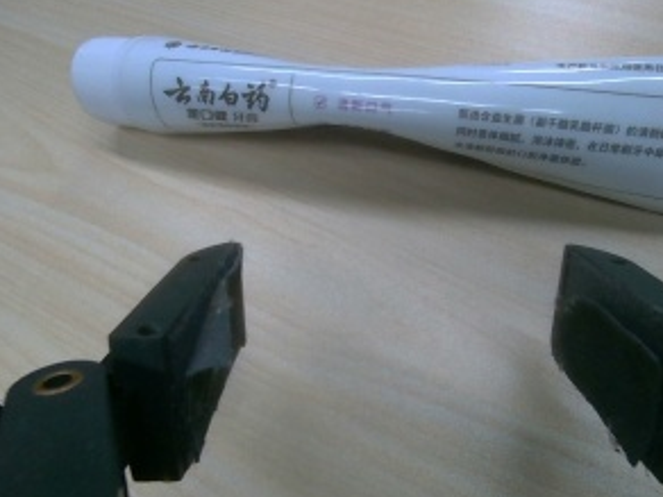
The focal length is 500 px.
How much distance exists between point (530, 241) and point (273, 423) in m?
0.081

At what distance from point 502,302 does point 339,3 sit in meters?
0.133

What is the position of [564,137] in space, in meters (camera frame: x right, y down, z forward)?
(0.055, -0.026, 0.113)

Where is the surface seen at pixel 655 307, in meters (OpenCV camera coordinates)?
(0.045, 0.008, 0.067)

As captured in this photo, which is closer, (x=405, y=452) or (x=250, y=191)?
(x=405, y=452)

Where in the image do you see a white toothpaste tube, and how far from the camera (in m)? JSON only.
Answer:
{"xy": [441, 114], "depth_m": 0.118}

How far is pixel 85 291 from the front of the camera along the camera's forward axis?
145 mm

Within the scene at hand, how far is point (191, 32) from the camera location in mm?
193

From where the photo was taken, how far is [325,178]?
0.151 m

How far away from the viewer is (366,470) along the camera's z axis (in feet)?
0.368

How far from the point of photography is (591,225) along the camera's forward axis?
5.14 inches

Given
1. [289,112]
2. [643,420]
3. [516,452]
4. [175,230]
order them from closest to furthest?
[643,420]
[516,452]
[289,112]
[175,230]

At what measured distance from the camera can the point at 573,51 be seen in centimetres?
16.1

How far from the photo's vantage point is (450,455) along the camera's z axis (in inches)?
4.37

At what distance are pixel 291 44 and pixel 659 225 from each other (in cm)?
13.5

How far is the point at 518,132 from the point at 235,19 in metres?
0.129

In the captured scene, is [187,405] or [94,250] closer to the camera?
[187,405]

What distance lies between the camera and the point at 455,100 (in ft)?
0.382
